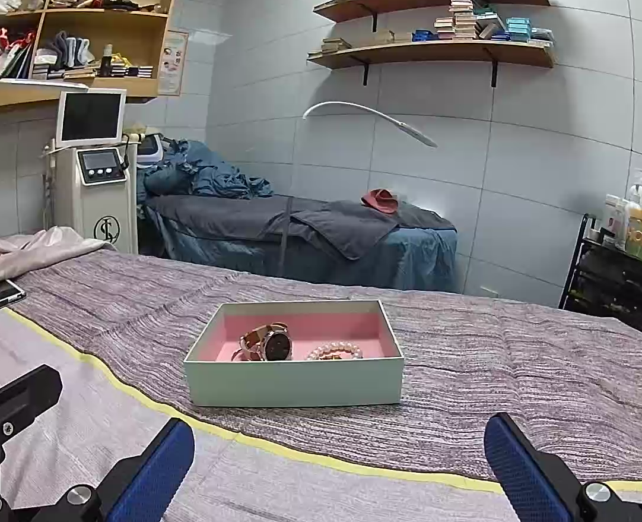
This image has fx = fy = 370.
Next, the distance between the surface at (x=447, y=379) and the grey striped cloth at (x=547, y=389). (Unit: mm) 113mm
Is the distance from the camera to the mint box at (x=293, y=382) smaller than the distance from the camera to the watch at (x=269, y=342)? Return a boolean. True
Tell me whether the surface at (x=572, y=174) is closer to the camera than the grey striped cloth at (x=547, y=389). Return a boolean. False
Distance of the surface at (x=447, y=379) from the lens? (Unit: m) Somewhere near 0.35m.
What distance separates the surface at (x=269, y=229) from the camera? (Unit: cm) 120cm, roughly.
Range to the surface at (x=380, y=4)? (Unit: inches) Close to 58in.
